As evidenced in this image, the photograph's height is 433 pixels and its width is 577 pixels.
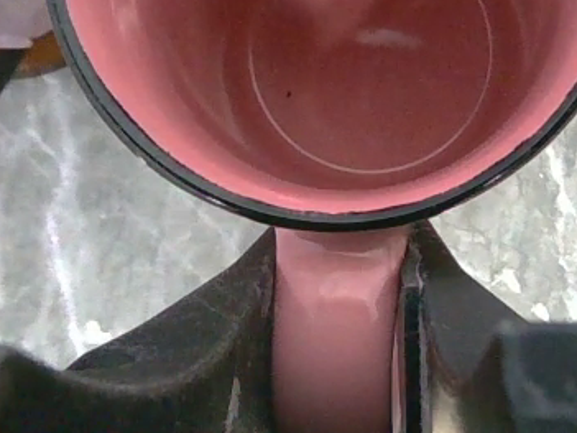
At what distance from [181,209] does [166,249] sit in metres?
0.01

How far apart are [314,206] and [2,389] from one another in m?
0.07

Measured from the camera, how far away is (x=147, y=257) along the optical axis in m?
0.27

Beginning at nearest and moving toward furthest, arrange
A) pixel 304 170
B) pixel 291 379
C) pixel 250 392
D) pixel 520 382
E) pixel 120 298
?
pixel 520 382 → pixel 250 392 → pixel 291 379 → pixel 304 170 → pixel 120 298

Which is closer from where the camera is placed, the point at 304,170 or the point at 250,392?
the point at 250,392

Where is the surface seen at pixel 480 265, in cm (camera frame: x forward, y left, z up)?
(24.2, -6.6, -1.7)

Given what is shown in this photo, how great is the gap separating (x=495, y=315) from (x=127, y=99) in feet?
0.20

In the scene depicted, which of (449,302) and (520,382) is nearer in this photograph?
(520,382)

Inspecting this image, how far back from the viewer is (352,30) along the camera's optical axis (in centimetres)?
16.4

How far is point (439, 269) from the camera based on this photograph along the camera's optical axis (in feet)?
0.35

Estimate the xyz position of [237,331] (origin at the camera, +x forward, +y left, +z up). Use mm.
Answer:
(87, 6, -13)

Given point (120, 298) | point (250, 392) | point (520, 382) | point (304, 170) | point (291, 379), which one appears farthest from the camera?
point (120, 298)

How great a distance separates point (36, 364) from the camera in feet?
0.13

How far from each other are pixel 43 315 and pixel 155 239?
0.163 feet

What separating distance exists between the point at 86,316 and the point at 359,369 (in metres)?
0.19

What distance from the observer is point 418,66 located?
0.529 feet

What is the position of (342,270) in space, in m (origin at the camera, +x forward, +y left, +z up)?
(0.110, -0.009, -0.008)

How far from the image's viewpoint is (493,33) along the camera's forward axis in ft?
0.51

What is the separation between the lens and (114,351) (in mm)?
83

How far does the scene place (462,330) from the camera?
0.08 meters

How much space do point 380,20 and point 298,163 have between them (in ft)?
0.13

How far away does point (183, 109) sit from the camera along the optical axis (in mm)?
128

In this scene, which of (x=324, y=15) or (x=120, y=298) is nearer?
(x=324, y=15)
